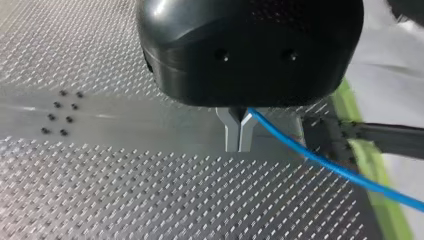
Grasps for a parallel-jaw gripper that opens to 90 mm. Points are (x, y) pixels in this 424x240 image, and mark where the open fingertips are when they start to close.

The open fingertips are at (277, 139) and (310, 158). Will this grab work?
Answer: No

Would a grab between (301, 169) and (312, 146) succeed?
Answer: Yes

